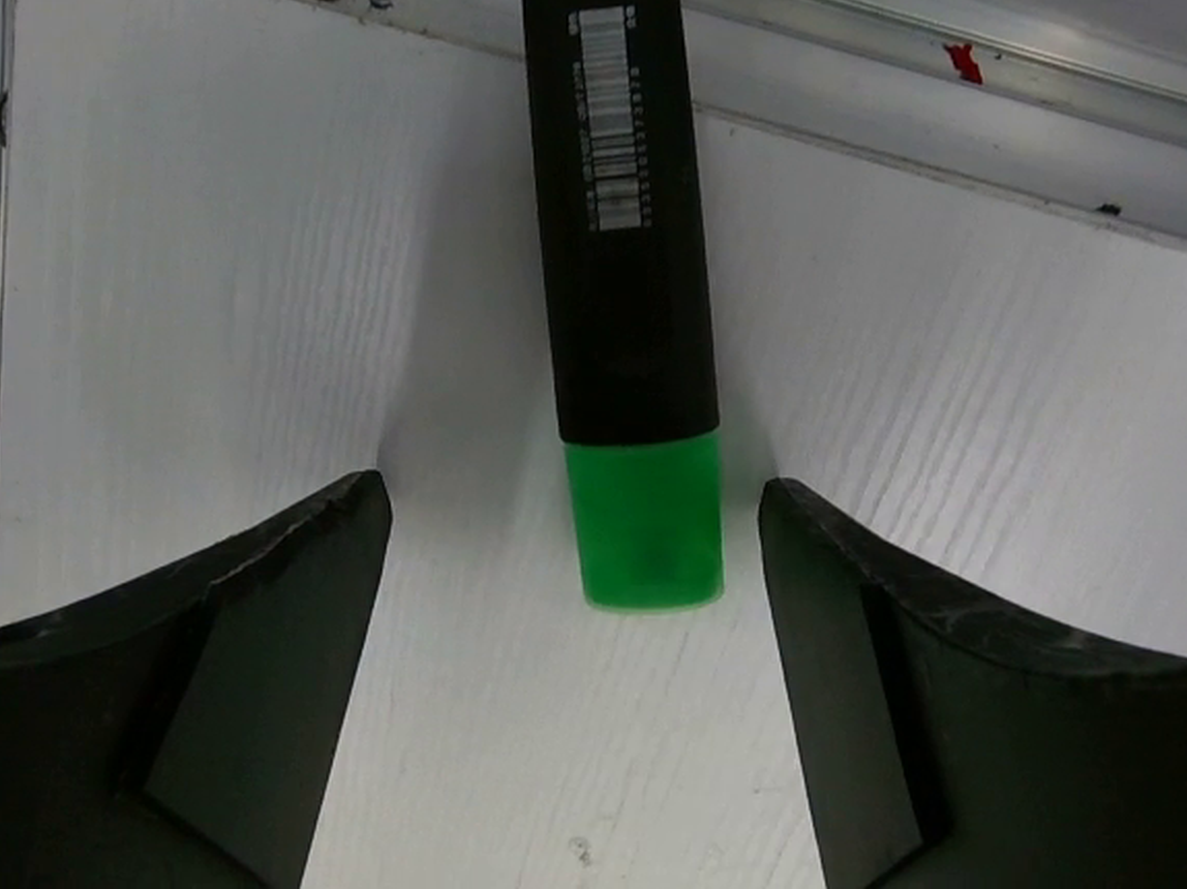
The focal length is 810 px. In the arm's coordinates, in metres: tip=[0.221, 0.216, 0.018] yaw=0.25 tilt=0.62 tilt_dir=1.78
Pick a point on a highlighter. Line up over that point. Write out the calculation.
Highlighter: at (625, 269)
Spot straight below the gripper: (569, 491)
Gap right in the image ~ 0.010 m
Gap up in the image ~ 0.042 m
Image right, in the arm's axes = (cos(yaw), sin(yaw)) = (cos(0.25), sin(0.25)) = (0.969, 0.247)
Image up, in the arm's axes = (-sin(yaw), cos(yaw)) = (-0.247, 0.969)
Move = gap right * image right + gap up * image up = 0.010 * (0.969, 0.247) + 0.042 * (-0.247, 0.969) = (-0.001, 0.043) m
Target = tip + move = (0.221, 0.216) + (-0.001, 0.043) = (0.220, 0.259) m
Distance to move = sqrt((-0.001)**2 + 0.043**2) = 0.043 m
Lined up before moving (within 0.02 m)? 0.043 >= 0.02, so no
